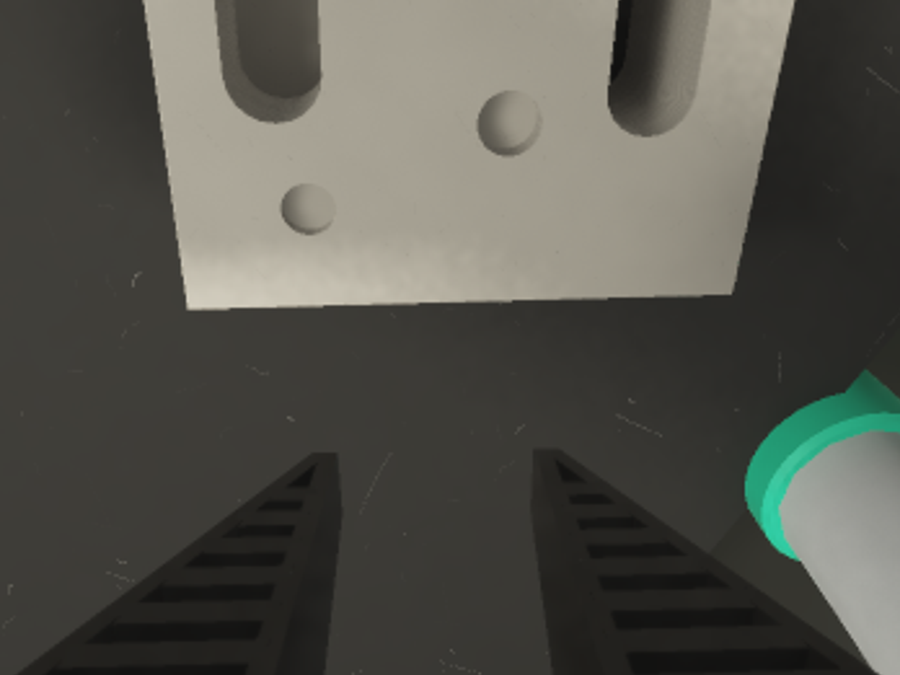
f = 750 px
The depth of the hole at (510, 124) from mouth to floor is 0.008 meters.
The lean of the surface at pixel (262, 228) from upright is 90°.
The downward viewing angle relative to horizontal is 59°.
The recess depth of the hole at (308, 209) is 0.005 meters.
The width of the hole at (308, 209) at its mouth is 0.015 meters.
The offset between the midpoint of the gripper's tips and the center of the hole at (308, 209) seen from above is 0.026 meters.
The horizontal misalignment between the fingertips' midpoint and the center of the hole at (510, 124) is 0.041 meters.
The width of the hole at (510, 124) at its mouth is 0.018 meters.
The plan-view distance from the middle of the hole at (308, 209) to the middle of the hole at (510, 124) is 0.061 meters.
